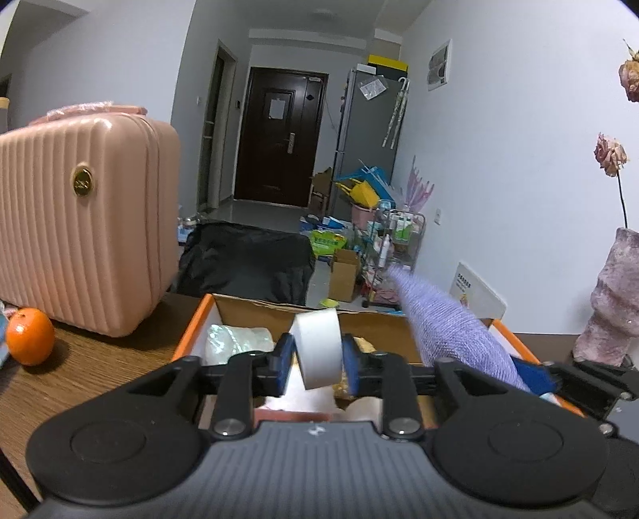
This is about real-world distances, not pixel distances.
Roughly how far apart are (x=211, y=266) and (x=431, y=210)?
130.5 cm

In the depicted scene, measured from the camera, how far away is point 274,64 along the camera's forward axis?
3653mm

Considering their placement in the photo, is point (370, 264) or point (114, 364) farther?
point (370, 264)

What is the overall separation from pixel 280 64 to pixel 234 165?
172.0cm

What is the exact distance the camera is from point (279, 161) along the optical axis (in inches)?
169.59

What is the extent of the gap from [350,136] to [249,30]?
8.658 ft

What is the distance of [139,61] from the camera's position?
1.773 meters

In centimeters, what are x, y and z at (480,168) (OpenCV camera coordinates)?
(74.7, -45.3, 117.7)

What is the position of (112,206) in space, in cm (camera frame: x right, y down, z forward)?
(-17.6, -5.2, 20.8)

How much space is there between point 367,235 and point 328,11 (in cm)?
280.5

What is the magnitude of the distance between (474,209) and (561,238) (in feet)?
1.906

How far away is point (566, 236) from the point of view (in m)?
0.653

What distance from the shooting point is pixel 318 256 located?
243.3 centimetres

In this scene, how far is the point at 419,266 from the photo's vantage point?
1.813m

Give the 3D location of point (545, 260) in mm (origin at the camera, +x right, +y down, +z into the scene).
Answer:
(715, -21, 740)

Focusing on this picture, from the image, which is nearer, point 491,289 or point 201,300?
point 201,300

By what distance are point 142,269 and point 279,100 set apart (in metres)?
4.437

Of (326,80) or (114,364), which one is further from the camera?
(326,80)

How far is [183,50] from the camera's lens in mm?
1800

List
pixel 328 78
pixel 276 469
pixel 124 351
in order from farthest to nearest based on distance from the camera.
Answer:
pixel 328 78 > pixel 124 351 > pixel 276 469

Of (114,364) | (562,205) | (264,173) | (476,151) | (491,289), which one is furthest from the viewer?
(264,173)

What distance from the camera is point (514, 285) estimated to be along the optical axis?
2.924ft

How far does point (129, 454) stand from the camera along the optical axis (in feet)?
0.138
